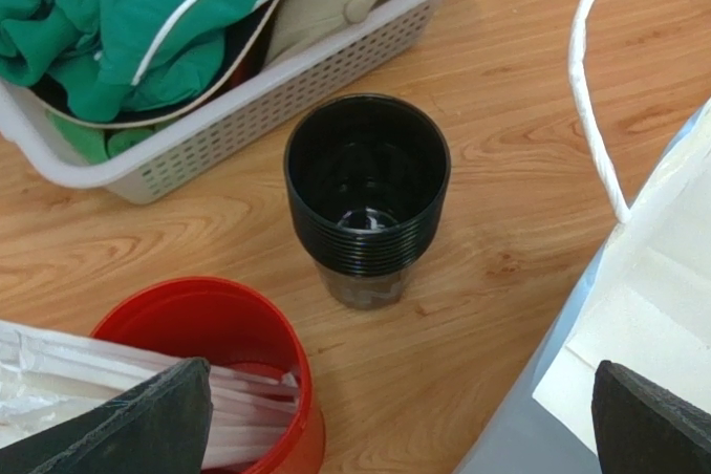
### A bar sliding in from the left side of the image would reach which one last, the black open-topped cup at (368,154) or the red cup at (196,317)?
The black open-topped cup.

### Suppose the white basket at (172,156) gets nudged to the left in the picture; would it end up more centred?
No.

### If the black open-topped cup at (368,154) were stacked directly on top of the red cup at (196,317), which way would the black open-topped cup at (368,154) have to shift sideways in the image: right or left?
Left.

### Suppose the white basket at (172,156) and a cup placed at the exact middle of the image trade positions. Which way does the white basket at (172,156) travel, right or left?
Right.

